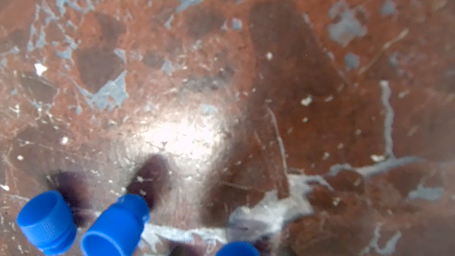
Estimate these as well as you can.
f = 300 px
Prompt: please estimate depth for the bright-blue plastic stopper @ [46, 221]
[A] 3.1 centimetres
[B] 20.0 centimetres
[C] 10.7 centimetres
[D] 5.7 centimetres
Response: [C] 10.7 centimetres

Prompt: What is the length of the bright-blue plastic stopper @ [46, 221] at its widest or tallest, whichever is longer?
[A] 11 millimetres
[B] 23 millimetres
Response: [B] 23 millimetres

